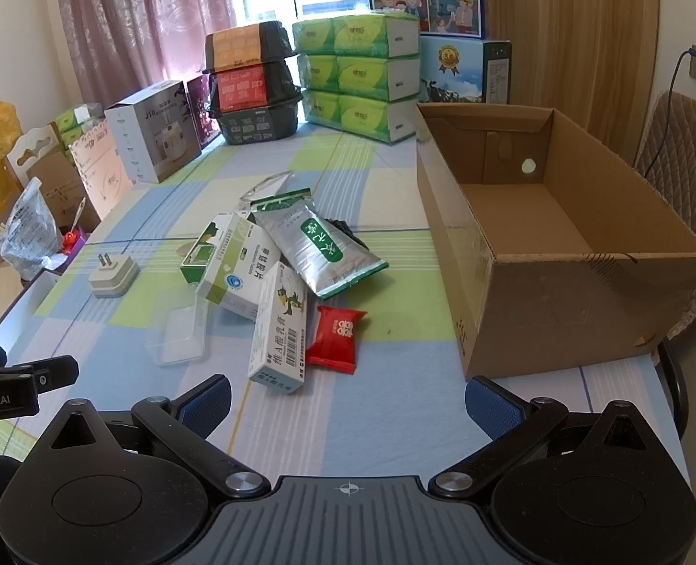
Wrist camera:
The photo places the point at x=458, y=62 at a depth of 53.7 cm.
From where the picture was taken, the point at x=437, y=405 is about 26.6 cm away.
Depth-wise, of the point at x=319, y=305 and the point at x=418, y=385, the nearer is the point at x=418, y=385.
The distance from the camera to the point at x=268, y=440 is 25.6 cm.
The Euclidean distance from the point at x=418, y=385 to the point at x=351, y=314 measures 8.5 cm.
